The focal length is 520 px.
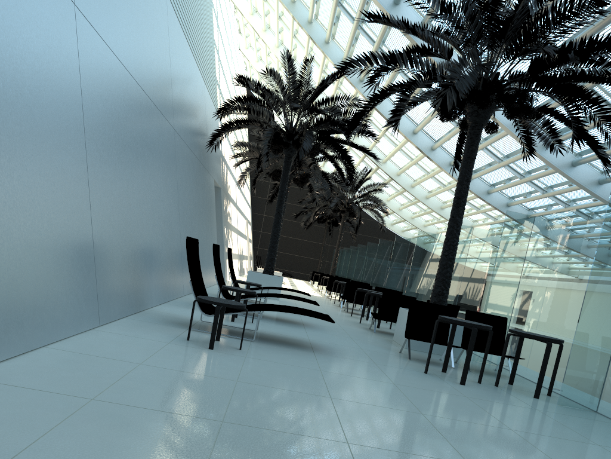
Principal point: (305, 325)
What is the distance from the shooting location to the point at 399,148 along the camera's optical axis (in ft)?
75.8

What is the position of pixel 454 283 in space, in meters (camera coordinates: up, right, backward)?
(0.97, 3.39, -11.84)

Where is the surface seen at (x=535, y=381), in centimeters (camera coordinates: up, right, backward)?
(-84, 349, -790)

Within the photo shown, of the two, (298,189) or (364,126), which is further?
(298,189)

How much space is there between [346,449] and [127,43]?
663 cm

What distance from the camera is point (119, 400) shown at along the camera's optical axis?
3.34 metres

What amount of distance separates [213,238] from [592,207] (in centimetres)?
1102

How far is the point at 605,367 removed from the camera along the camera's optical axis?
6304 mm

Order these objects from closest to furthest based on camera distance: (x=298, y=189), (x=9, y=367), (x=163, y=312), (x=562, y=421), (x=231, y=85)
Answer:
(x=9, y=367)
(x=562, y=421)
(x=163, y=312)
(x=231, y=85)
(x=298, y=189)

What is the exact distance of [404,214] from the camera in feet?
108

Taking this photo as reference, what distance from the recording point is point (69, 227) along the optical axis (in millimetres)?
4942

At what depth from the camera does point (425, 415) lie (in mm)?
4521

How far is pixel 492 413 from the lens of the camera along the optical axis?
202 inches

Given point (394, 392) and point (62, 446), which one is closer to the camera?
point (62, 446)

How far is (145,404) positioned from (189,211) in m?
8.98

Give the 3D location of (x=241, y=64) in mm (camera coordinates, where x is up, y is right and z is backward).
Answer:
(16700, -4063, -33260)

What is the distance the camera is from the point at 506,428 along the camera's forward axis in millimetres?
4622

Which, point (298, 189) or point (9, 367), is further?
point (298, 189)

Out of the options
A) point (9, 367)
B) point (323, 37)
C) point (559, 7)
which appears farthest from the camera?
point (323, 37)

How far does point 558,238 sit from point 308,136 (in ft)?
23.9

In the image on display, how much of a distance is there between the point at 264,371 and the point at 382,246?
52.1 ft

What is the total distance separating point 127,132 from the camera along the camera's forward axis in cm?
701

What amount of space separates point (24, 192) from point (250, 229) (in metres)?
32.8
